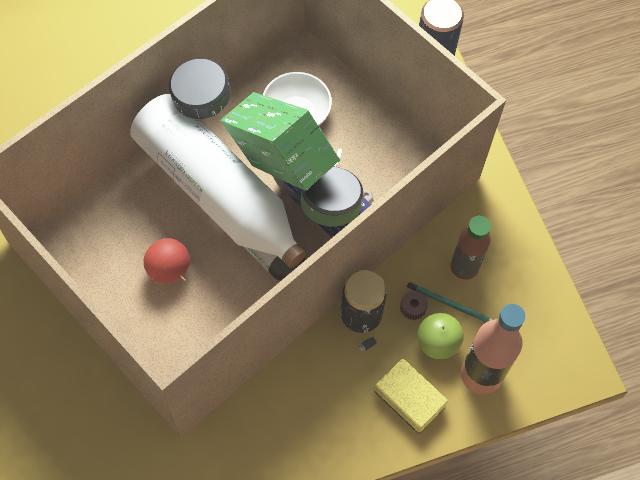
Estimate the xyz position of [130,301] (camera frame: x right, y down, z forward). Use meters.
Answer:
(-0.274, 0.089, 1.482)

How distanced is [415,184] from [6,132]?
671 millimetres

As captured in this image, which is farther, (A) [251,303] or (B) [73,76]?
(B) [73,76]

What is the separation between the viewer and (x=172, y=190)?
5.123ft

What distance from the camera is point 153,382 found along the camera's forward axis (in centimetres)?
122.0

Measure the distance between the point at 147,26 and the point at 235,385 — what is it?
644 mm

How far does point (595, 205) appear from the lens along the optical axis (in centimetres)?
235.8

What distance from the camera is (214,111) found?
1445mm

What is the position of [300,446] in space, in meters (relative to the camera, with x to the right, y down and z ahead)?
(-0.027, 0.282, 1.400)

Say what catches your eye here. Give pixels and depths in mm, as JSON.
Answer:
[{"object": "can", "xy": [333, 198], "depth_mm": 1392}, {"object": "box", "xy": [281, 140], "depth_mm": 1317}]

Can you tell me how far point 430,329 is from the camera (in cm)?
141.8

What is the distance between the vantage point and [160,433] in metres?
1.404

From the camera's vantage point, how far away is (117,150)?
1.542m

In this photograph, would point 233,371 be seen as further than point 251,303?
No

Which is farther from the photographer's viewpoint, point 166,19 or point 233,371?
point 166,19

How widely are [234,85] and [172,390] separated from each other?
23.56 inches

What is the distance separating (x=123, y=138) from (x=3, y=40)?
32.0 cm

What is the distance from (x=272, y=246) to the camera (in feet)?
4.596
